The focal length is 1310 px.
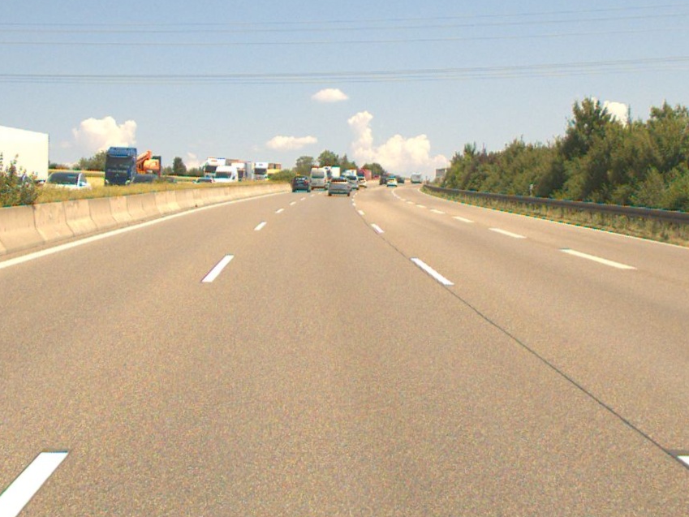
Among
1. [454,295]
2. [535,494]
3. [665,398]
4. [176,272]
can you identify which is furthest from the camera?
[176,272]

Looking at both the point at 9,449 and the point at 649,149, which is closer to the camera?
the point at 9,449

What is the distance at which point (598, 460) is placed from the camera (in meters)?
7.48

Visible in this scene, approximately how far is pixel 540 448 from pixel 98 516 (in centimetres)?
285

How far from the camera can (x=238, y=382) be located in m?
10.0

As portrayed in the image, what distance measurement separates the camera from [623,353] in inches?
482

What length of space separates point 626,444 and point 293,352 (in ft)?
14.5

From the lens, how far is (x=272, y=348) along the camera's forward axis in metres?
12.1

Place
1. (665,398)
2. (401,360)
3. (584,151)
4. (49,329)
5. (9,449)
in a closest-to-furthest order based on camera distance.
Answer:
1. (9,449)
2. (665,398)
3. (401,360)
4. (49,329)
5. (584,151)

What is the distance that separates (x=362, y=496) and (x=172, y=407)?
266 cm

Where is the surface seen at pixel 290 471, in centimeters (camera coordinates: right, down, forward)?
(-28, 108, 706)

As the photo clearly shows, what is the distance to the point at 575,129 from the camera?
75.2 meters

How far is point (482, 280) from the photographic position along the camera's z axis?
20746mm

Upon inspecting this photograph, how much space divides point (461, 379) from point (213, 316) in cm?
496

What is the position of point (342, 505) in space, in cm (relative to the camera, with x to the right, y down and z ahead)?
(-1, 112, 636)

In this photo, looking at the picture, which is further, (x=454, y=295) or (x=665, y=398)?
(x=454, y=295)

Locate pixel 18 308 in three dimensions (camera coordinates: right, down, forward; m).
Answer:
(-3.76, 0.55, 15.07)

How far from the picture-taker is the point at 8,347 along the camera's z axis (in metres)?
11.8

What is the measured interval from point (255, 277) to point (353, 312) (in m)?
5.36

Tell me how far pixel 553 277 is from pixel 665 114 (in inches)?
1536

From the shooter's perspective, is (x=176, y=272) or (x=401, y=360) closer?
(x=401, y=360)

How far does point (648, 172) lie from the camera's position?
178 feet

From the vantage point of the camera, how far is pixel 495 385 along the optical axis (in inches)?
397
